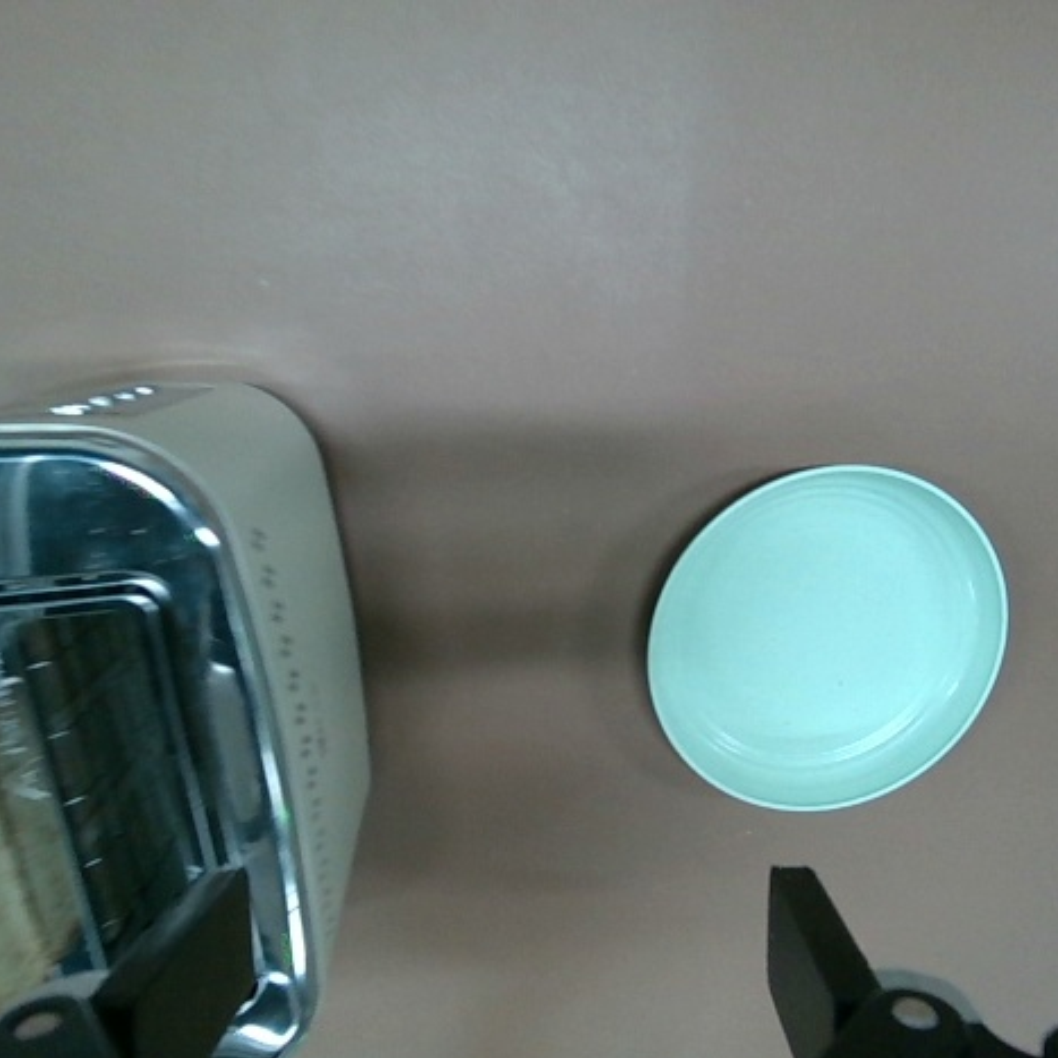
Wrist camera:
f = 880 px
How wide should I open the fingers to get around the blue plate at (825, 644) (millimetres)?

199

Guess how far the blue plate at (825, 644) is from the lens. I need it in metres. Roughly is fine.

0.49

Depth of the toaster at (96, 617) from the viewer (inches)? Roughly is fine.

11

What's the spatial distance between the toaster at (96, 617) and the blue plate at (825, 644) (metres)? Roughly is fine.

0.36

